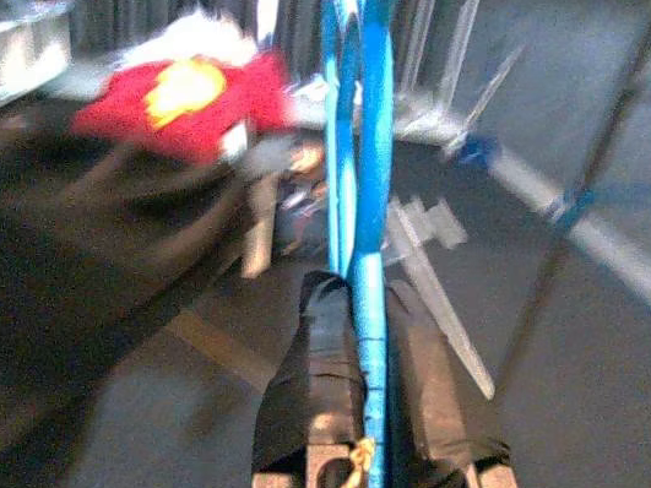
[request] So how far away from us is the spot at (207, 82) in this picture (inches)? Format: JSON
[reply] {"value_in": 50.3}
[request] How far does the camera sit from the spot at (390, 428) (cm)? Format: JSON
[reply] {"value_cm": 7.1}
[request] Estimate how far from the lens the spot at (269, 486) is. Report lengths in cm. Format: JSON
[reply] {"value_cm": 6.0}
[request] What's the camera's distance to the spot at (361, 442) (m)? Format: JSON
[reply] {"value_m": 0.064}
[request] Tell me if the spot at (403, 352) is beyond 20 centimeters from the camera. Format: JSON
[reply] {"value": false}
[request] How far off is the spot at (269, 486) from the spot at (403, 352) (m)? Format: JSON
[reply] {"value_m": 0.028}
